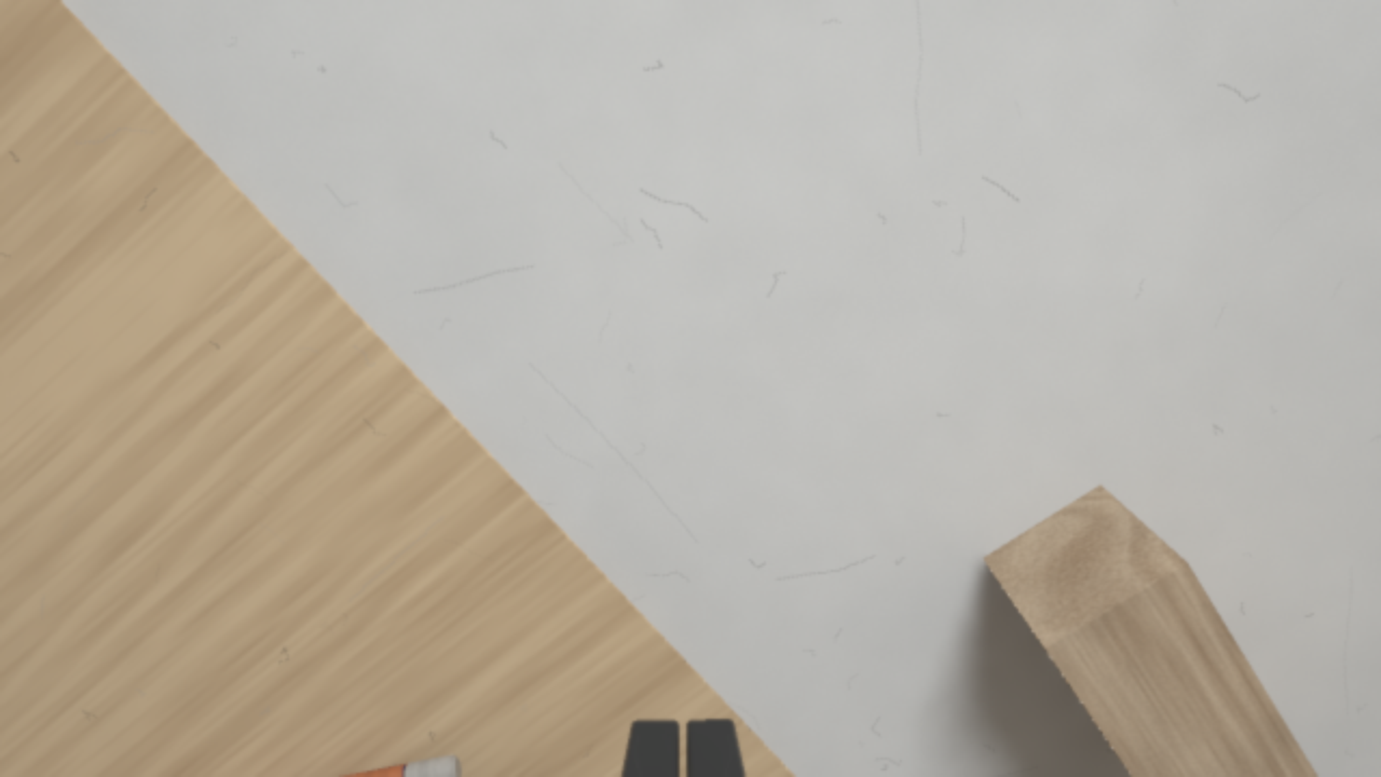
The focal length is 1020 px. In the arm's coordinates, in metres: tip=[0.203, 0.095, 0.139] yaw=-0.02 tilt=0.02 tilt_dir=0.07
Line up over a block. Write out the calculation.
Block: at (1144, 646)
Where the gripper would land: (672, 520)
Offset right in the picture ≈ 0.098 m
Offset up in the picture ≈ -0.012 m
Picture right, in the arm's axes = (cos(yaw), sin(yaw)) = (cos(-0.02), sin(-0.02)) = (1.000, -0.020)
Picture up, in the arm's axes = (-sin(yaw), cos(yaw)) = (0.020, 1.000)
Move = offset right · picture right + offset up · picture up = 0.098 · (1.000, -0.020) + (-0.012) · (0.020, 1.000) = (0.098, -0.014) m
Goal = tip + move = (0.203, 0.095) + (0.098, -0.014) = (0.301, 0.081) m
Distance to move = √(0.098² + (-0.014)²) = 0.099 m
Lined up to begin with (within 0.02 m)? 0.099 ≥ 0.02, so no
